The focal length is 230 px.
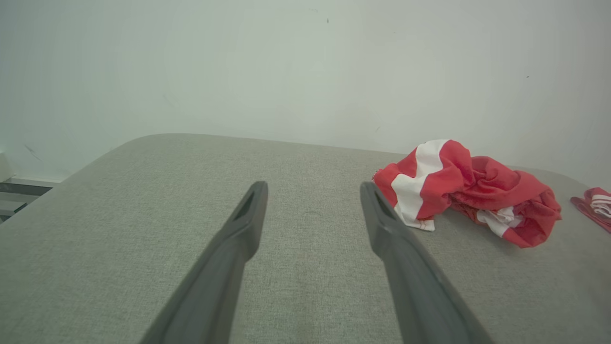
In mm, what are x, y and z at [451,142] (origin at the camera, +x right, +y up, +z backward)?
(182, 48, -287)

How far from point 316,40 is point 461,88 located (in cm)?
40.4

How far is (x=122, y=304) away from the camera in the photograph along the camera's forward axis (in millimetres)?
180

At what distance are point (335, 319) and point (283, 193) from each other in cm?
16.5

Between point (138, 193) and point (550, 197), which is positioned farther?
point (138, 193)

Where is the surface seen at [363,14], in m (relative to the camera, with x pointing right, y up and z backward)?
(0.130, 0.384, -0.521)

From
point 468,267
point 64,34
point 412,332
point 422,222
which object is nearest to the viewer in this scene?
point 412,332

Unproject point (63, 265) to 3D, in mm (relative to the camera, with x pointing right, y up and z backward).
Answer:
(-225, -79, -200)

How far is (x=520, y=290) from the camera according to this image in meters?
0.222

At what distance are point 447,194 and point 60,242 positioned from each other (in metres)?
0.408

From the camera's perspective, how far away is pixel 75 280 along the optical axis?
19.0 cm

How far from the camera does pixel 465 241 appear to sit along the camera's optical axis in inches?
10.47

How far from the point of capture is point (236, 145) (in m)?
0.433

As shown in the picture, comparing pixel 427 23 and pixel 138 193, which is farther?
pixel 427 23

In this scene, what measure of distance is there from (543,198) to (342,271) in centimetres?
23.5

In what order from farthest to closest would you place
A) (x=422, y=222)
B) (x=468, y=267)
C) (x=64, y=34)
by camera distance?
(x=64, y=34) → (x=422, y=222) → (x=468, y=267)

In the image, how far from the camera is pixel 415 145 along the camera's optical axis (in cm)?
68.3

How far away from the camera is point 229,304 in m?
0.066

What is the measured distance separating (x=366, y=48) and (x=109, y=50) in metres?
0.631

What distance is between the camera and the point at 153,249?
222 mm

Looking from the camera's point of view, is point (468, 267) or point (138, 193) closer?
point (468, 267)

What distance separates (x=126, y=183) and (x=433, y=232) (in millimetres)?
403

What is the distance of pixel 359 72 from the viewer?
0.583 meters
